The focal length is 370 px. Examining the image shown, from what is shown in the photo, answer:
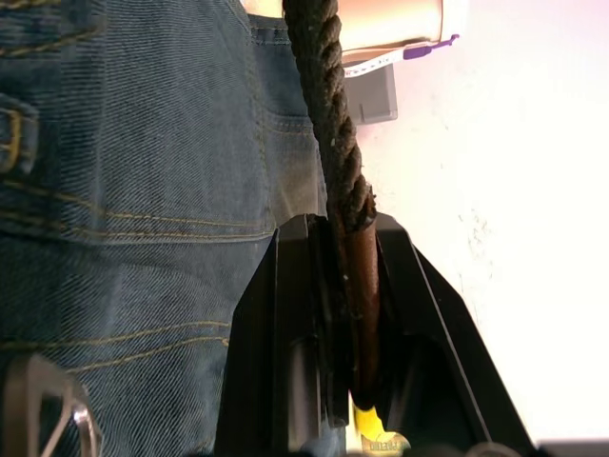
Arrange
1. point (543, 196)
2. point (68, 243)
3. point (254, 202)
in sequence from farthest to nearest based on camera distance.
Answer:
1. point (543, 196)
2. point (254, 202)
3. point (68, 243)

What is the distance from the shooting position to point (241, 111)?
22.3 cm

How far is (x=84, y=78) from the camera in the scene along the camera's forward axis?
104 millimetres

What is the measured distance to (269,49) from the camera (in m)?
0.283

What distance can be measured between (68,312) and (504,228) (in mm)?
656

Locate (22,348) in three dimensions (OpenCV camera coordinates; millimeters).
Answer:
(-61, 27, 79)

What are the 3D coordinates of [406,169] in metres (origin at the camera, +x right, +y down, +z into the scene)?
(0.180, -0.096, 0.651)

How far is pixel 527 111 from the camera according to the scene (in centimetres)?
63.1

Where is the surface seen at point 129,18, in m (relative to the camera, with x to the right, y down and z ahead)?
(-0.060, -0.071, 0.127)

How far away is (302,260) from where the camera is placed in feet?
0.232

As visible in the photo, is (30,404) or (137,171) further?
(137,171)

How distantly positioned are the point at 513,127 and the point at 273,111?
522 millimetres

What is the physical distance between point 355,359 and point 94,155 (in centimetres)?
9.1

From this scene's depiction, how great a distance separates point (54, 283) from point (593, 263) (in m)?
0.725

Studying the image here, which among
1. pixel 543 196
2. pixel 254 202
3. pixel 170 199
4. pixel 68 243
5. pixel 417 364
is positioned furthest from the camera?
pixel 543 196

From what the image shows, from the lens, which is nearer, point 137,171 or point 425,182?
point 137,171

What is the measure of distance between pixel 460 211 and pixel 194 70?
55.9 centimetres

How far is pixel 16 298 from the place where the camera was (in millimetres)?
81

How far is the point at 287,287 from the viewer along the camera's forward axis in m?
0.065

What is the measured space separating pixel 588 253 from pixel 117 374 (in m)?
0.705

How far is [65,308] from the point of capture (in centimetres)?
9.1

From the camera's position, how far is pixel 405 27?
39.5cm

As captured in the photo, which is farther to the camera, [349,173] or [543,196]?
[543,196]
